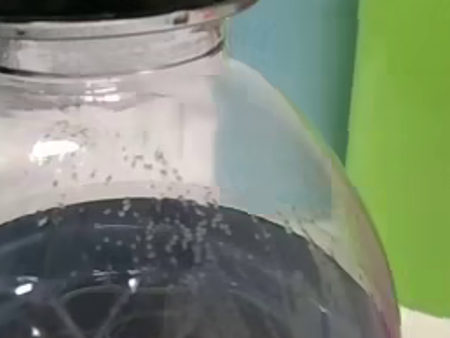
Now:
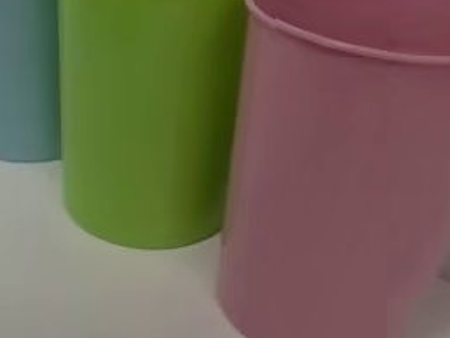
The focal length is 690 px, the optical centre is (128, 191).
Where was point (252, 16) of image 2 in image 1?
out of view
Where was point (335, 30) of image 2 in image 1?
out of view
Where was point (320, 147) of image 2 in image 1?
out of view
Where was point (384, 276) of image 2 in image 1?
out of view
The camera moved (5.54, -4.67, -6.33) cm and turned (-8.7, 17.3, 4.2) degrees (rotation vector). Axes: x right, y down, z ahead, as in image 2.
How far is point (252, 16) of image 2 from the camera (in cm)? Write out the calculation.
Match in image 1: out of view, so can't triangulate
Depth ≈ 39.1 cm
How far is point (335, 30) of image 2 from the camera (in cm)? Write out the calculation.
Match in image 1: out of view, so can't triangulate
Depth ≈ 47.9 cm
